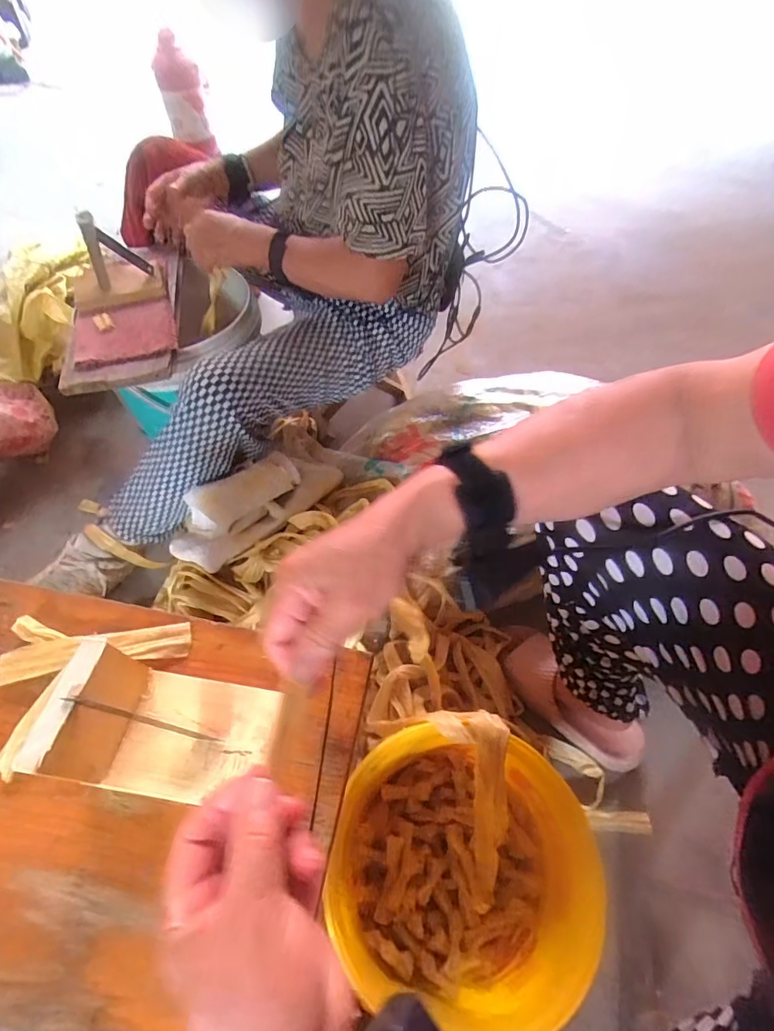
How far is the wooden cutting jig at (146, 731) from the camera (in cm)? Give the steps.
Opposite edges: (47, 700), (263, 763)
Actual span ~ 14.1 cm
Apparent span = sqrt((263 - 47)**2 + (763 - 700)**2) = 225 px
Focal length ~ 490 px
Distance = focal length * actual span / apparent span = 490 * 14.1 / 225 = 30.7 cm
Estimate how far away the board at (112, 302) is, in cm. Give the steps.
Opposite edges: (89, 210), (69, 395)
Actual span ~ 30.1 cm
Apparent span = sqrt((89 - 69)**2 + (395 - 210)**2) = 186 px
Distance = focal length * actual span / apparent span = 490 * 30.1 / 186 = 79.3 cm
